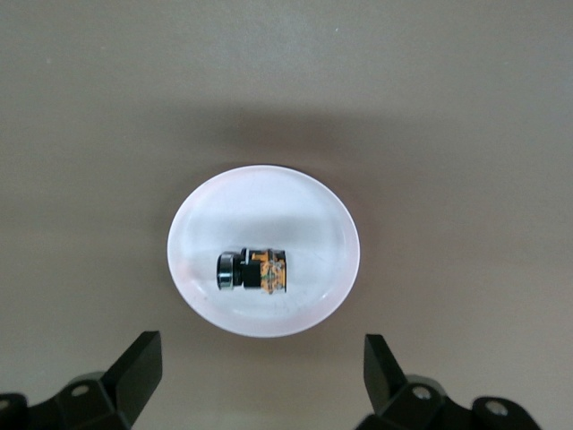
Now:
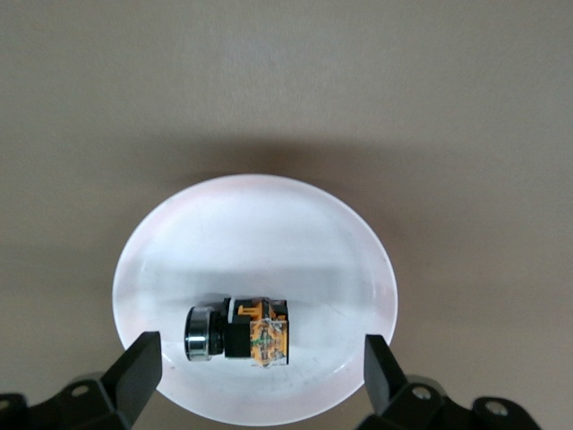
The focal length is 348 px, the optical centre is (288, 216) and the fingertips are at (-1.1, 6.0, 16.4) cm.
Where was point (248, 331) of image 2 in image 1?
[259, 270]
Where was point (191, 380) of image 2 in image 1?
[219, 306]
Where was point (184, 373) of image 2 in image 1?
[215, 301]
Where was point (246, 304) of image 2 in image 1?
[257, 252]
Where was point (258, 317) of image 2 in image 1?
[265, 261]
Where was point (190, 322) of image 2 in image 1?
[220, 264]
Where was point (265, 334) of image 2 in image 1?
[270, 272]
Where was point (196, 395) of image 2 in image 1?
[223, 316]
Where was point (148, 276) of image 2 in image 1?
[189, 234]
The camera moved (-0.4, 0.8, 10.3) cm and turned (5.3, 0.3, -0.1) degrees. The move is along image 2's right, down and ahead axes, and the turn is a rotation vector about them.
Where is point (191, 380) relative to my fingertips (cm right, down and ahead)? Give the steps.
Match in image 1: (219, 306)
Lens distortion: small
Corrected for the turn = (219, 306) rotated by (-5.3, -0.3, 0.1) degrees = (215, 341)
Parallax in y = 341 - 380 = -39 px
Pixels from centre = 341 - 216 = 125 px
Depth = (focal length * move down - pixels from centre * move ahead) / parallax = (348 * 0.8 - 125 * 10.3) / (-39) = (278.4 - 1287.5) / (-39) = -1009.1 / (-39) = 25.9 cm
Right of the camera = (x - centre x) * depth / focal length = (191 - 288) * 25.9 / 348 = -7.2 cm
Down from the camera = (y - centre y) * depth / focal length = (380 - 216) * 25.9 / 348 = 12.2 cm
Offset = (right, down, depth) - fingertips = (-7.2, 12.2, 25.9) - (-1.1, 6.0, 16.4) = (-6.1, 6.2, 9.5) cm
Would the fingertips close on that exact spot? no
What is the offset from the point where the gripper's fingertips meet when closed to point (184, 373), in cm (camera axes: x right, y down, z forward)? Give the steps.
Match in image 1: (215, 301)
Lens distortion: small
Corrected for the turn = (215, 301) rotated by (-5.3, -0.3, 0.1) degrees = (211, 336)
Parallax in y = 336 - 373 = -37 px
Pixels from centre = 336 - 216 = 120 px
Depth = (focal length * move down - pixels from centre * move ahead) / parallax = (348 * 0.8 - 120 * 10.3) / (-37) = (278.4 - 1236) / (-37) = -957.6 / (-37) = 25.9 cm
Right of the camera = (x - centre x) * depth / focal length = (184 - 288) * 25.9 / 348 = -7.7 cm
Down from the camera = (y - centre y) * depth / focal length = (373 - 216) * 25.9 / 348 = 11.7 cm
Offset = (right, down, depth) - fingertips = (-7.7, 11.7, 25.9) - (-1.1, 6.0, 16.4) = (-6.6, 5.7, 9.5) cm
Would the fingertips close on that exact spot? no
